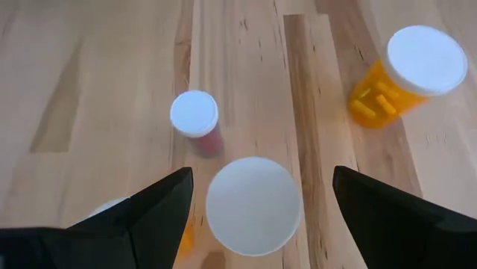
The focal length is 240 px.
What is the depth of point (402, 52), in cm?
14.0
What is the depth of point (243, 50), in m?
0.221
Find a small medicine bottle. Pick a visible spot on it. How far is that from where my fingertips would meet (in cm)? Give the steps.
Where the fingertips would meet: at (267, 176), depth ≈ 10.9 cm
Small medicine bottle: at (418, 71), depth ≈ 13.6 cm
Forward = object depth − fingertip depth = 13.6 − 10.9 = 2.7 cm
Right of the fingertips ≈ 8.9 cm
Down from the fingertips ≈ -5.5 cm
Total distance = √(forward² + right² + down²) = √(2.7² + 8.9² + (-5.5)²) = 10.8 cm
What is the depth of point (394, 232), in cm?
6.9
